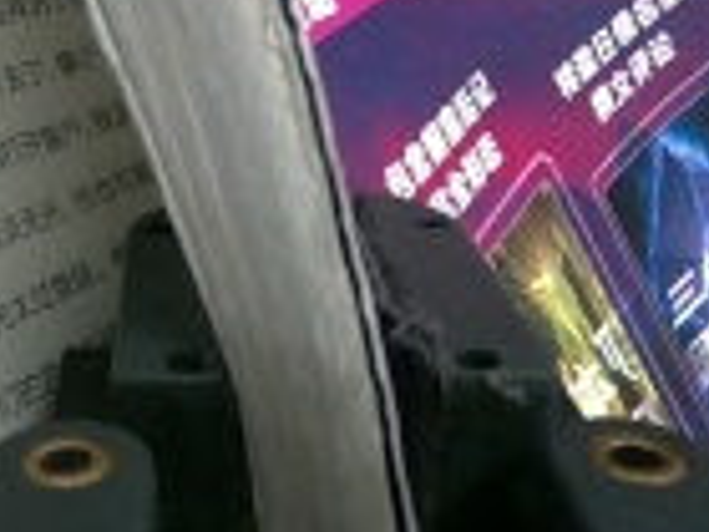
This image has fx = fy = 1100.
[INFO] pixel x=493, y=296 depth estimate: 9 cm
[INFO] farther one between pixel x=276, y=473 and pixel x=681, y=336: Pixel x=681, y=336
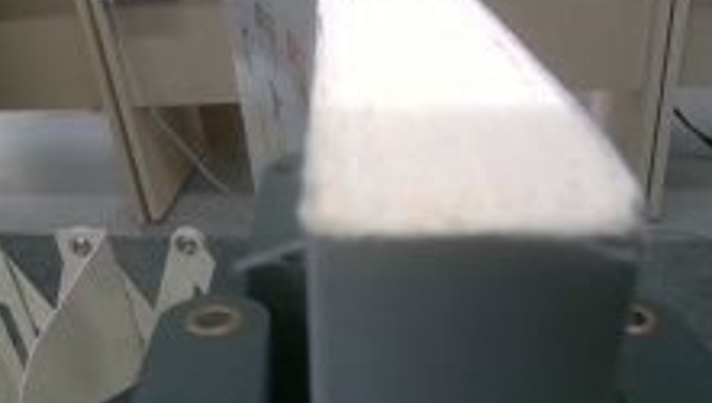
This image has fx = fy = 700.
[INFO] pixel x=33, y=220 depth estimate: 182 cm
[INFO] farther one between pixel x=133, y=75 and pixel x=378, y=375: Pixel x=133, y=75
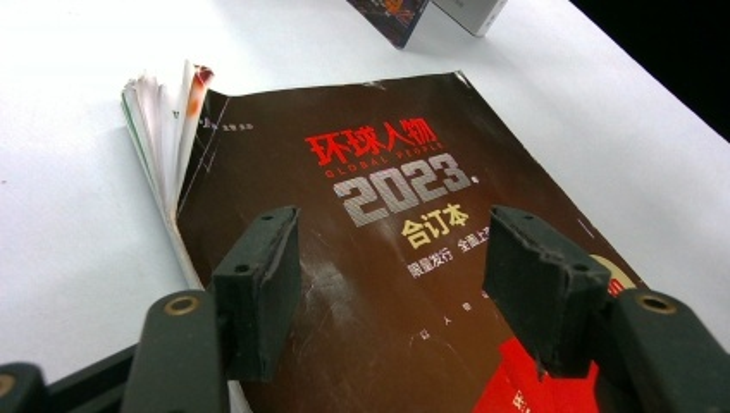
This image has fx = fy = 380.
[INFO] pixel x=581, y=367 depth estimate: 7 cm
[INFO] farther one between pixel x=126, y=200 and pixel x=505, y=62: Pixel x=505, y=62
